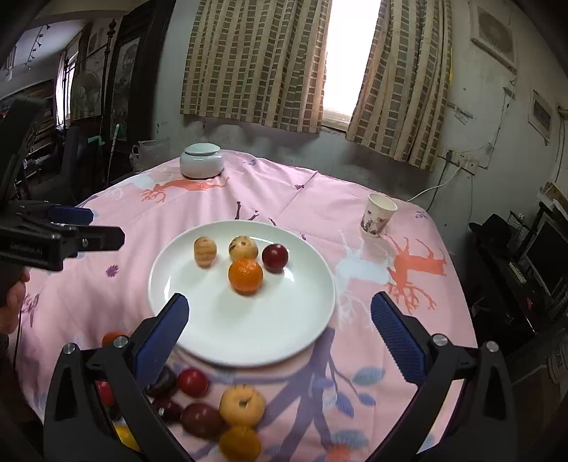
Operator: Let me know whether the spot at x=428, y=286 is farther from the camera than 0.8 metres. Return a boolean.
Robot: False
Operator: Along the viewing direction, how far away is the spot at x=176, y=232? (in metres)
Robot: 0.384 metres
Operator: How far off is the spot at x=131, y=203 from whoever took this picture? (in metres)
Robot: 0.437 metres
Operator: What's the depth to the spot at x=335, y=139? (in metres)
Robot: 1.074 metres
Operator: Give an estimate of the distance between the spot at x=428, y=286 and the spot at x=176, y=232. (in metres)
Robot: 0.493 metres
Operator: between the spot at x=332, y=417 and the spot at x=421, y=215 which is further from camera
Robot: The spot at x=421, y=215
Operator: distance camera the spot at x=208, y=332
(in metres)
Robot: 0.236 metres
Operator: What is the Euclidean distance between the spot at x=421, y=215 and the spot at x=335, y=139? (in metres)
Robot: 0.672 metres
